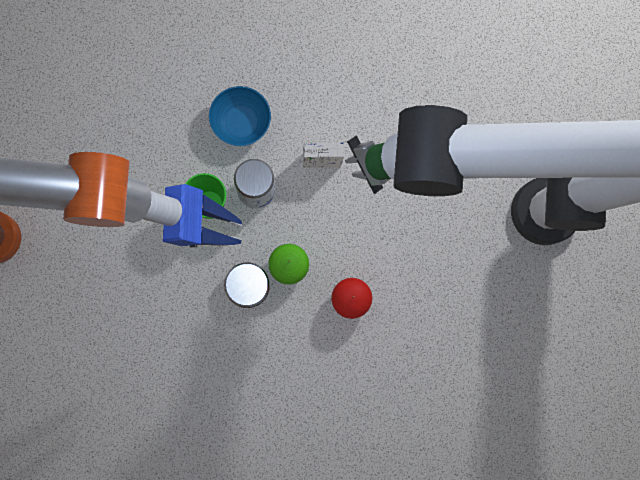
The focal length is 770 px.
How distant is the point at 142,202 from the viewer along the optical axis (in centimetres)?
101.4

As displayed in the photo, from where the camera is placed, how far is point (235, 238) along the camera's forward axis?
123.2cm

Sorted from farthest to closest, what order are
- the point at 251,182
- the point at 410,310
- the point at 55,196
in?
1. the point at 410,310
2. the point at 251,182
3. the point at 55,196

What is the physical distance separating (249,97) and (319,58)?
0.167 m

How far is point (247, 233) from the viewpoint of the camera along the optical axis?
1.492 meters

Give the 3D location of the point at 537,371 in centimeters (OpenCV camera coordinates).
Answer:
(41.9, 25.3, 148.0)

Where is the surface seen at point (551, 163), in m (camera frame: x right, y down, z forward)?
(0.315, -0.104, 1.044)

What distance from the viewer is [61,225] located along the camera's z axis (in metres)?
1.478

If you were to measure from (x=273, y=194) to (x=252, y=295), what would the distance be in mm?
199

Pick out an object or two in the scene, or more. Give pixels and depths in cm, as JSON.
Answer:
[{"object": "bowl", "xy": [239, 116], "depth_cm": 152.0}, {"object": "can", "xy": [246, 285], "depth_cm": 144.3}]

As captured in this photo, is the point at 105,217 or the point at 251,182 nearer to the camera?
the point at 105,217

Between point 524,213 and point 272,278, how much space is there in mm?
504

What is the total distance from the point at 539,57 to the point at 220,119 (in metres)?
0.662

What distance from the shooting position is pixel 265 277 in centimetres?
144.6

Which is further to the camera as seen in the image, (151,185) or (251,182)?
(151,185)

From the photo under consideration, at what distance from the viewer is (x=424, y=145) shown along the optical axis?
1078 mm

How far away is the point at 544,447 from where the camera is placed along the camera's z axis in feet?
4.789

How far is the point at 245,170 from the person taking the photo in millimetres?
1397
